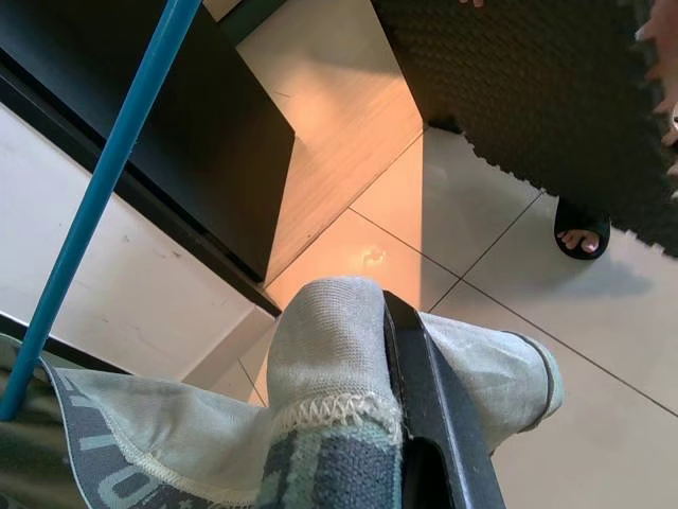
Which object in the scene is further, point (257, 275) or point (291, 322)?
point (257, 275)

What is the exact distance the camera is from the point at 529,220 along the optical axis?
3.200ft

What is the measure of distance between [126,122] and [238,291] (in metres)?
1.03

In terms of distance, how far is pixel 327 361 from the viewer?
7.3 cm

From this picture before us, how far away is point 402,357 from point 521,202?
104.2 cm

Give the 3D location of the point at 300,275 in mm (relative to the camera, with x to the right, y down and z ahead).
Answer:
(-106, 82, 1252)

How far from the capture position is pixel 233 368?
1.18 metres

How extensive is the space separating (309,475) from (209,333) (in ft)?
3.71

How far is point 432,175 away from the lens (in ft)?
4.06

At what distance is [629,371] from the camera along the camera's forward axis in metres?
0.73

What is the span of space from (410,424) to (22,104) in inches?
37.97

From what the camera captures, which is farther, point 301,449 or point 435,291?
point 435,291

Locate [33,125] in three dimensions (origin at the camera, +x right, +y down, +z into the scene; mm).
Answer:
(-565, -226, 794)

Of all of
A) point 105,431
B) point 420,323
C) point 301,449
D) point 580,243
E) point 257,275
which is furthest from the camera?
point 257,275

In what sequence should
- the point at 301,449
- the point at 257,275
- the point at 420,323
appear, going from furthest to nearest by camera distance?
the point at 257,275 > the point at 420,323 > the point at 301,449

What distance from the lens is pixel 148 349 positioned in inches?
41.74

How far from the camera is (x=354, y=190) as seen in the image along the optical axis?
1364 mm

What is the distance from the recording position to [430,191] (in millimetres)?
1202

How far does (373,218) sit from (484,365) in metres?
1.14

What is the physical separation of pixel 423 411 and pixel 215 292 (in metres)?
1.06

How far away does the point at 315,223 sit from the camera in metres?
1.36

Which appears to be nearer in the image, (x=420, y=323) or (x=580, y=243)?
(x=420, y=323)

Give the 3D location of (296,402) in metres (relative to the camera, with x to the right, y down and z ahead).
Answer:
(-0.006, 0.025, 0.068)
